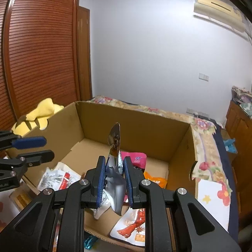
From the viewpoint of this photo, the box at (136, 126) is 28.1 centimeters away.
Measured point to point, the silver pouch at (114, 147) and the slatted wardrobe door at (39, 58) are 96.9 centimeters apart.
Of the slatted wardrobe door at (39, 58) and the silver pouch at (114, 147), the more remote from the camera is the slatted wardrobe door.
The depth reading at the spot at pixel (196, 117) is 112.1 centimeters.
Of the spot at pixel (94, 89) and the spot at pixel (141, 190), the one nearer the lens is the spot at pixel (141, 190).
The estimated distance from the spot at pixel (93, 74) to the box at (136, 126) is 214.7 centimeters.
